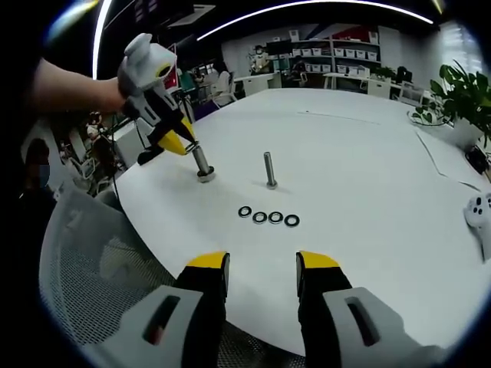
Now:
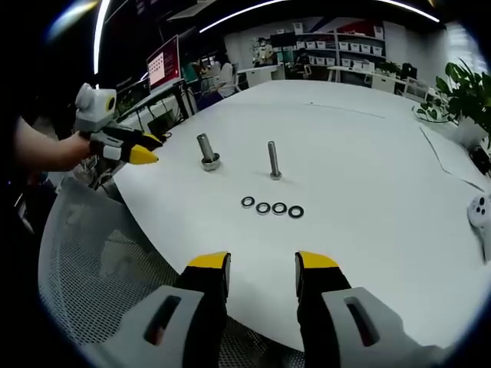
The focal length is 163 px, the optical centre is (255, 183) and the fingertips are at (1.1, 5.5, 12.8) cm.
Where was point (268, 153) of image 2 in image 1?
[264, 163]
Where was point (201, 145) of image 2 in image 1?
[196, 157]
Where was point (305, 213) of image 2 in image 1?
[301, 221]
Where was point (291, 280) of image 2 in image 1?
[291, 284]
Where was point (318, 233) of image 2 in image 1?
[314, 240]
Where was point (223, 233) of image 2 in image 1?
[221, 241]
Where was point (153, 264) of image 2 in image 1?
[151, 270]
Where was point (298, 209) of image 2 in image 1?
[294, 218]
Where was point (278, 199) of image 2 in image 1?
[275, 208]
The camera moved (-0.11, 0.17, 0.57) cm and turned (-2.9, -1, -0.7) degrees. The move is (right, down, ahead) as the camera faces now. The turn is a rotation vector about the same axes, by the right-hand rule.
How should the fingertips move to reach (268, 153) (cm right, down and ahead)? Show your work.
Same point in image 1: (264, 163)
Lens distortion: small
Without the rotation = (264, 163) rotated by (2.9, 1, 0.7) degrees = (267, 155)
Parallax in y = 155 − 153 = 2 px, too small to triangulate
Depth by eye ≈ 30.1 cm
Right of the camera = (x − centre x) × depth / focal length = (268 − 255) × 30.1 / 163 = 2.4 cm
Down from the camera = (y − centre y) × depth / focal length = (153 − 183) × 30.1 / 163 = -5.5 cm
Offset = (right, down, depth) − fingertips = (2.4, -5.5, 30.1) − (1.1, 5.5, 12.8) = (1.3, -11.0, 17.3) cm
Between the fingers? no
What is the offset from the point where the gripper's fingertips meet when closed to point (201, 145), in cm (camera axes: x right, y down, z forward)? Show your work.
Same point in image 1: (196, 157)
Lens distortion: small
Without the rotation = (196, 157) rotated by (2.9, 1, 0.7) degrees = (199, 148)
Parallax in y = 148 − 145 = 3 px, too small to triangulate
Depth by eye ≈ 26.4 cm
Right of the camera ≈ -9.3 cm
Down from the camera ≈ -6.5 cm
Offset = (right, down, depth) − fingertips = (-9.3, -6.5, 26.4) − (1.1, 5.5, 12.8) = (-10.4, -12.0, 13.6) cm
Between the fingers? no
